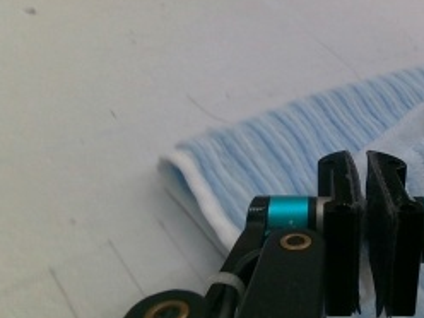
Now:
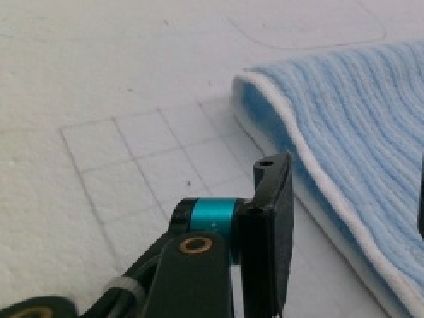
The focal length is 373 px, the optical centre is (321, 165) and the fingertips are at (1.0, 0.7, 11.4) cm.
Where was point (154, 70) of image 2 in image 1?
[102, 186]
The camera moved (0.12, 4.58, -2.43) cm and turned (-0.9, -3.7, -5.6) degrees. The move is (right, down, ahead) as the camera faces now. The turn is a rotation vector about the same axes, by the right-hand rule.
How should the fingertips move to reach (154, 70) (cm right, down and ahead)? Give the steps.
In image 1: (102, 186)
Lens distortion: small
Without the rotation = (102, 186) rotated by (0.9, 3.7, 5.6) degrees = (133, 160)
Parallax in y = 160 - 70 = 90 px
Pixels from centre = 160 - 165 = -5 px
Depth = (focal length * move down - pixels from centre * move ahead) / parallax = (373 * 4.58 - (-5) * (-2.43)) / 90 = (1708.34 - 12.15) / 90 = 1696.19 / 90 = 18.8 cm
Right of the camera = (x - centre x) * depth / focal length = (154 - 321) * 18.8 / 373 = -8.4 cm
Down from the camera = (y - centre y) * depth / focal length = (70 - 165) * 18.8 / 373 = -4.8 cm
Offset = (right, down, depth) - fingertips = (-8.4, -4.8, 18.8) - (1.0, 0.7, 11.4) = (-9.4, -5.5, 7.4) cm
Between the fingers? no
